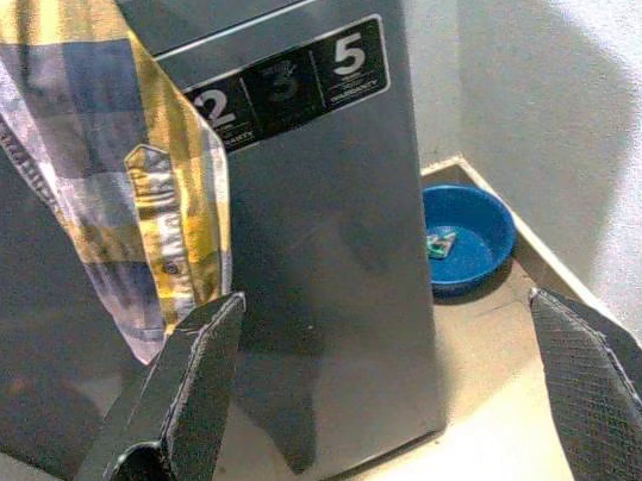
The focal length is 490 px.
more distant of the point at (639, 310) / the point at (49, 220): The point at (639, 310).
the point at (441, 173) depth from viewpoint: 1014 millimeters.
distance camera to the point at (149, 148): 251 millimeters.
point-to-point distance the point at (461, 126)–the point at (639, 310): 478 millimeters.
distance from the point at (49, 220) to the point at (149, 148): 98 millimeters.
